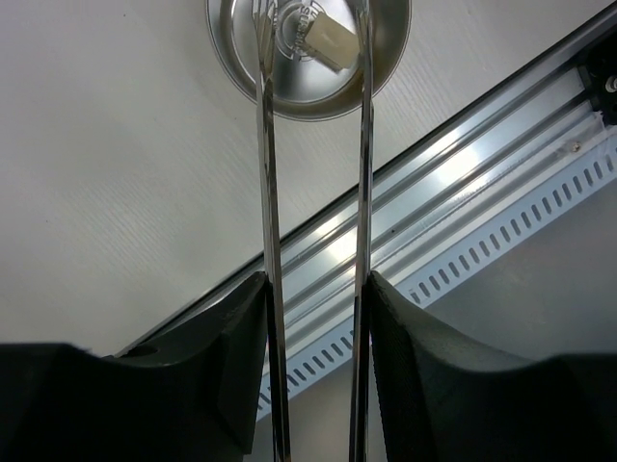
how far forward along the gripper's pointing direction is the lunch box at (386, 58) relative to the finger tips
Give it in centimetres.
around 16.2cm
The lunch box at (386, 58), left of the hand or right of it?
right
